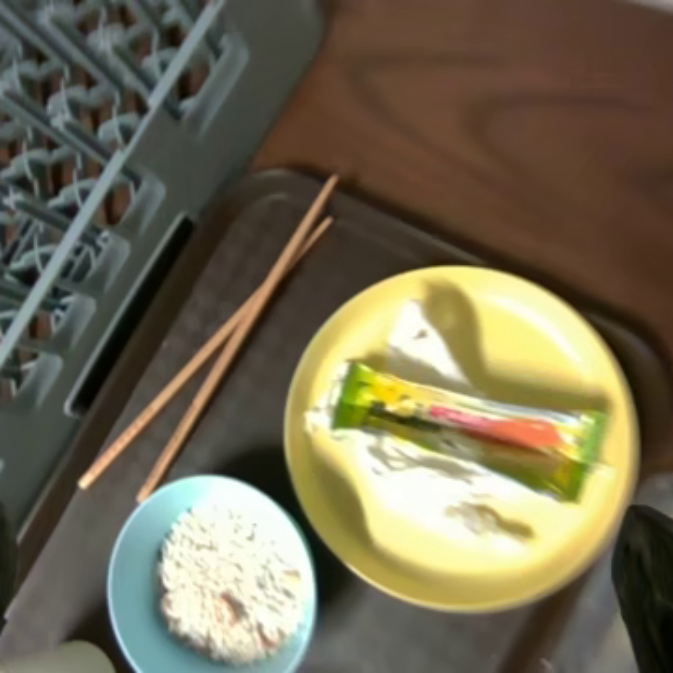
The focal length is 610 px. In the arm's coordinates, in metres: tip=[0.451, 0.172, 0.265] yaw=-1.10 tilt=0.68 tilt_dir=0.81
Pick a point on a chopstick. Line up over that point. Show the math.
Chopstick: pixel (257, 305)
Going straight down, the gripper lands at: (426, 490)
Gap right in the image: about -0.099 m
Gap up in the image: about 0.108 m
Image right, in the arm's axes = (cos(yaw), sin(yaw)) = (cos(-1.10), sin(-1.10)) = (0.454, -0.891)
Image up, in the arm's axes = (-sin(yaw), cos(yaw)) = (0.891, 0.454)
Move = gap right * image right + gap up * image up = -0.099 * (0.454, -0.891) + 0.108 * (0.891, 0.454) = (0.051, 0.137) m
Target = tip + move = (0.451, 0.172) + (0.051, 0.137) = (0.502, 0.309) m
Length of the move = sqrt(0.051^2 + 0.137^2) = 0.146 m
Lined up already (within 0.02 m)? 0.146 >= 0.02, so no
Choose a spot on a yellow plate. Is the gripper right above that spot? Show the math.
Yellow plate: pixel (533, 357)
Going straight down, the gripper lands at: (426, 490)
Gap right in the image: about 0.062 m
Gap up in the image: about 0.073 m
Image right, in the arm's axes = (cos(yaw), sin(yaw)) = (cos(-1.10), sin(-1.10)) = (0.454, -0.891)
Image up, in the arm's axes = (-sin(yaw), cos(yaw)) = (0.891, 0.454)
Move = gap right * image right + gap up * image up = 0.062 * (0.454, -0.891) + 0.073 * (0.891, 0.454) = (0.093, -0.022) m
Target = tip + move = (0.451, 0.172) + (0.093, -0.022) = (0.544, 0.150) m
Length of the move = sqrt(0.093^2 + (-0.022)^2) = 0.096 m
Lined up (within 0.02 m)? 0.096 >= 0.02, so no
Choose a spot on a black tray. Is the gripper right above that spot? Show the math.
Black tray: pixel (380, 634)
Going straight down, the gripper lands at: (426, 490)
Gap right in the image: about -0.027 m
Gap up in the image: about -0.079 m
Image right, in the arm's axes = (cos(yaw), sin(yaw)) = (cos(-1.10), sin(-1.10)) = (0.454, -0.891)
Image up, in the arm's axes = (-sin(yaw), cos(yaw)) = (0.891, 0.454)
Move = gap right * image right + gap up * image up = -0.027 * (0.454, -0.891) + (-0.079) * (0.891, 0.454) = (-0.083, -0.012) m
Target = tip + move = (0.451, 0.172) + (-0.083, -0.012) = (0.368, 0.160) m
Length of the move = sqrt((-0.083)^2 + (-0.012)^2) = 0.084 m
Lined up (within 0.02 m)? 0.084 >= 0.02, so no
